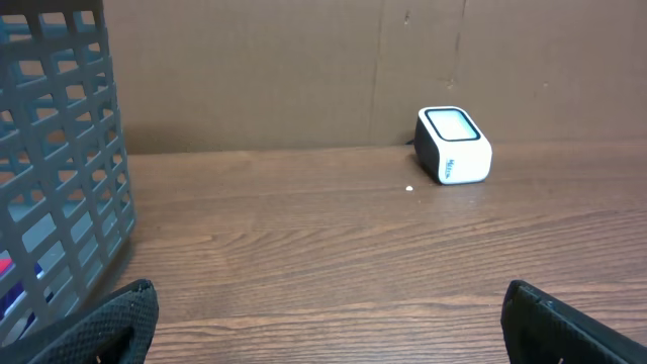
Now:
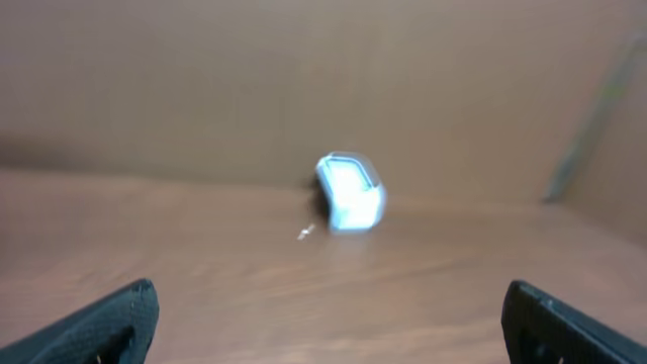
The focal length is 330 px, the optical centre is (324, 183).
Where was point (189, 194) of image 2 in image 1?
[291, 161]
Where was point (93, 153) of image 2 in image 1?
[205, 131]
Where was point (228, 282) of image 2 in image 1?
[338, 240]
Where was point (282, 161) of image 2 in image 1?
[377, 118]
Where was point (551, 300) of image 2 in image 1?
on the gripper
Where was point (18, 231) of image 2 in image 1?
[160, 201]
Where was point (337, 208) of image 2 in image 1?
[441, 161]
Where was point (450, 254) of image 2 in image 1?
[586, 203]
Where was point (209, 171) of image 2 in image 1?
[307, 136]
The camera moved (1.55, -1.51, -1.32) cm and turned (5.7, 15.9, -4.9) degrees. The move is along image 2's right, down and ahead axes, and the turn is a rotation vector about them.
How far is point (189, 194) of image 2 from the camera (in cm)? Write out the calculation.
Same point in image 1: (291, 161)
Lens distortion: small
With the camera's turn undone = (291, 161) rotated by (-5.7, -15.9, 4.9) degrees = (194, 187)
Parallax in y = 187 - 194 = -7 px, too small to triangulate
Estimated depth: about 58.7 cm
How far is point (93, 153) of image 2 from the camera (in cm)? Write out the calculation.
Same point in image 1: (205, 131)
Lens distortion: small
With the camera's turn undone = (205, 131) rotated by (-5.7, -15.9, 4.9) degrees = (94, 143)
Parallax in y = 143 - 153 = -10 px
Pixels from centre = 143 - 183 = -40 px
Depth = (focal length * move down - pixels from centre * move ahead) / parallax = (330 * (-1.51) - (-40) * (-1.32)) / (-10) = (-498.3 - 52.8) / (-10) = -551.1 / (-10) = 55.1 cm
